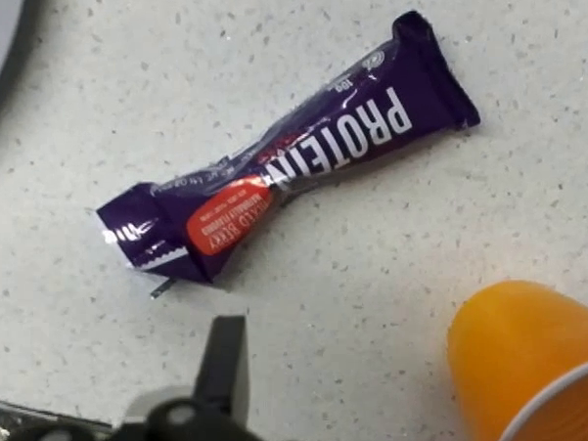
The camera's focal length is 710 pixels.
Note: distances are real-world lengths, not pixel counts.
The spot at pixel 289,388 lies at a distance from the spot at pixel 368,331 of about 4 cm.
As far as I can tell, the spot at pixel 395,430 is 32 cm from the camera.
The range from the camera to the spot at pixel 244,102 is 29 cm.
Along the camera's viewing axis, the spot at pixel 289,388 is 31 cm out.
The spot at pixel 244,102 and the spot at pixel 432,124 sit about 7 cm from each other.
